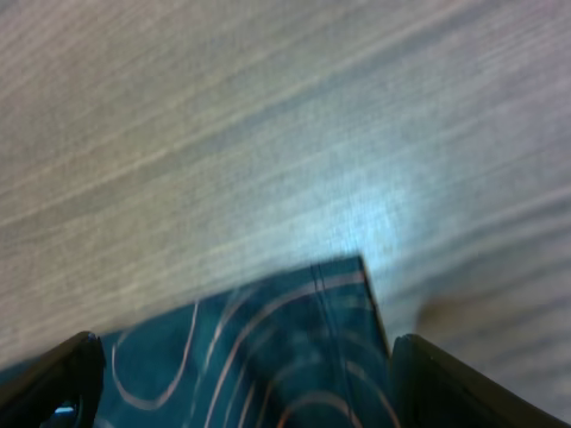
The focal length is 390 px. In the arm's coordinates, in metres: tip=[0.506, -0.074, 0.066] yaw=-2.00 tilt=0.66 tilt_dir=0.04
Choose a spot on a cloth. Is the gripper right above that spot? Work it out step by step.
Cloth: pixel (264, 357)
Spot straight below the gripper: (305, 320)
Error right in the image ≈ -0.018 m
Error up in the image ≈ -0.016 m
Image right, in the arm's axes = (cos(yaw), sin(yaw)) = (cos(-2.00), sin(-2.00)) = (-0.416, -0.909)
Image up, in the arm's axes = (-sin(yaw), cos(yaw)) = (0.909, -0.416)
Move = error right * image right + error up * image up = -0.018 * (-0.416, -0.909) + (-0.016) * (0.909, -0.416) = (-0.007, 0.023) m
New position = tip + move = (0.506, -0.074) + (-0.007, 0.023) = (0.499, -0.051) m
Distance to move = sqrt((-0.007)^2 + 0.023^2) = 0.024 m
Lined up (within 0.02 m)? 0.024 >= 0.02, so no
